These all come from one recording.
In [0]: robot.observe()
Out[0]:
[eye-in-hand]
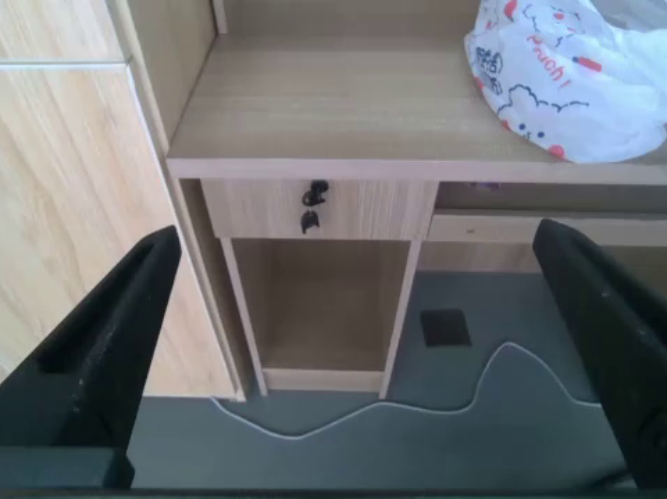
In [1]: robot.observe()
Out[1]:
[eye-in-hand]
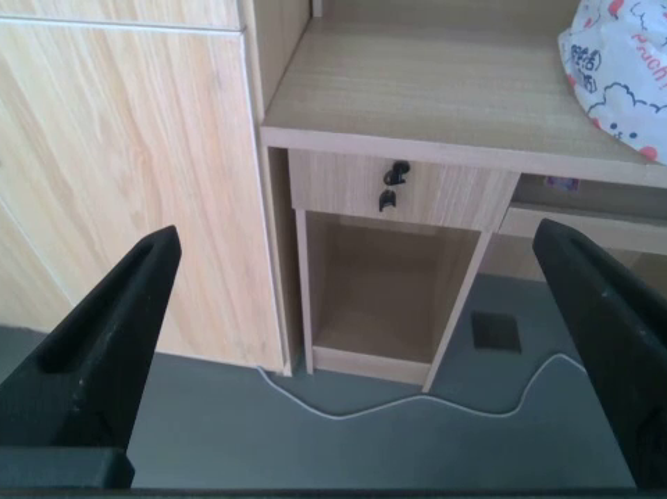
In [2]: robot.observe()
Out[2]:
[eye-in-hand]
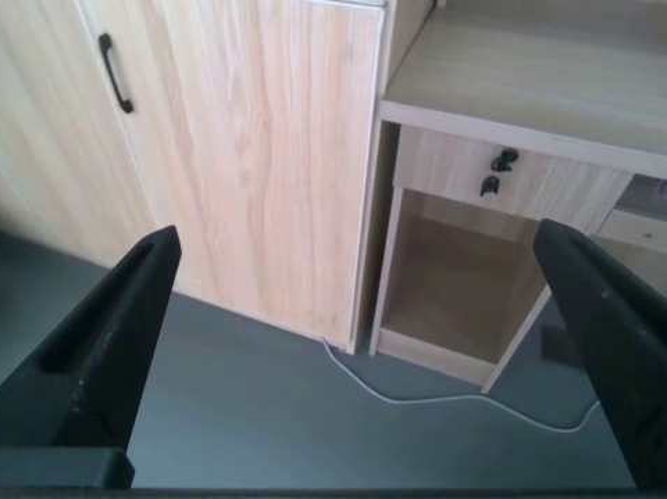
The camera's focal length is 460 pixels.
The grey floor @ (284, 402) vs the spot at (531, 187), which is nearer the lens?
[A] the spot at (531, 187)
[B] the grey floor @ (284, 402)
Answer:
[A]
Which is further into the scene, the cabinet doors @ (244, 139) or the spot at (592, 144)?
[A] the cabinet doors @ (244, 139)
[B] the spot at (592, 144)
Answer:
[A]
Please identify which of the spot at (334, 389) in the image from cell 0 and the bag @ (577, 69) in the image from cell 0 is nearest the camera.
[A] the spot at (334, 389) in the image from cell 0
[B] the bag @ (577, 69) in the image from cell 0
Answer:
[B]
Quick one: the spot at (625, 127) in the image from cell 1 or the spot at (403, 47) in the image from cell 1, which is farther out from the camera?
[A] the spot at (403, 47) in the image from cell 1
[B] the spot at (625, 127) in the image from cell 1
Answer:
[A]
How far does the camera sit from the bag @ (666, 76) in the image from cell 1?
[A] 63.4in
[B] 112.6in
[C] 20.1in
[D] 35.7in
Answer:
[C]
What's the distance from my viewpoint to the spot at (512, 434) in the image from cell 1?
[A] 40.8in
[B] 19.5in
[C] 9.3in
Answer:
[A]
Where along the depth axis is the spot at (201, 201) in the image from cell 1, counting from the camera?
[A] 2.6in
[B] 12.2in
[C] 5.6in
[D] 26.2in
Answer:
[D]
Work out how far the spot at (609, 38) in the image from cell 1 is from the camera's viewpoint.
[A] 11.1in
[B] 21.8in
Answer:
[B]
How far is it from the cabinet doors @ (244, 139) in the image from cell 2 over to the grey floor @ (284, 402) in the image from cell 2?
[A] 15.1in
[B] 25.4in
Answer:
[B]
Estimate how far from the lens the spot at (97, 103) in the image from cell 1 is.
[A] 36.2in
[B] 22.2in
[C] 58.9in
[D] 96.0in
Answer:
[B]
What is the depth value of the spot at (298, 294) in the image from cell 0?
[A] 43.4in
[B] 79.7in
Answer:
[A]
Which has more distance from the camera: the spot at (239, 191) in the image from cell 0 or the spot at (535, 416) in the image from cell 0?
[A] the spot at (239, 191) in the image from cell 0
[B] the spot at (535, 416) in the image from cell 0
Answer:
[B]
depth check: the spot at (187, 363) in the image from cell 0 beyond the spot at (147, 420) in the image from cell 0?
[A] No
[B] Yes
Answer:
[A]
